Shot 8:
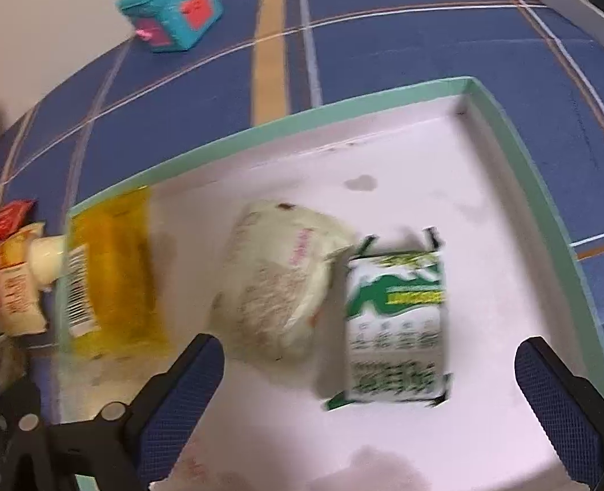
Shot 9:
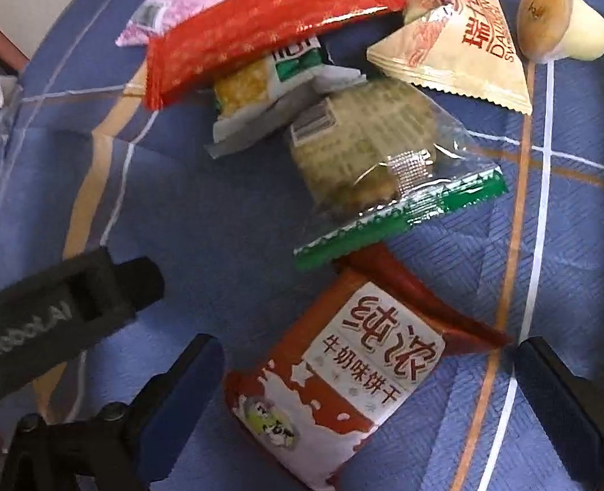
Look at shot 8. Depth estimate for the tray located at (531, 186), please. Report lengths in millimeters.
140 mm.
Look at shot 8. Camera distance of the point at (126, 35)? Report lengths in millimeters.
372 mm.
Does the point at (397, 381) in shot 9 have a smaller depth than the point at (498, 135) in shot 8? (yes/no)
Yes.
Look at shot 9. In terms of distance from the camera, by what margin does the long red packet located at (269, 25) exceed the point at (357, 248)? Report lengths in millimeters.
24 mm.
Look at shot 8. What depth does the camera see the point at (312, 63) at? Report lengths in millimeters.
237 mm.
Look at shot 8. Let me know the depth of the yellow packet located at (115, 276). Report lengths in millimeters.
179 mm.
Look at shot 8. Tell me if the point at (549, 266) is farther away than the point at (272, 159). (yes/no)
No.
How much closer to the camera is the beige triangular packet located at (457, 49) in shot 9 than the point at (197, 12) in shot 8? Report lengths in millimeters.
183 mm.
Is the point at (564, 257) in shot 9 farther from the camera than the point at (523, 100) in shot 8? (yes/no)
No.
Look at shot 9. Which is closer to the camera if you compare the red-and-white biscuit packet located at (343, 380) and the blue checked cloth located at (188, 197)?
The red-and-white biscuit packet.
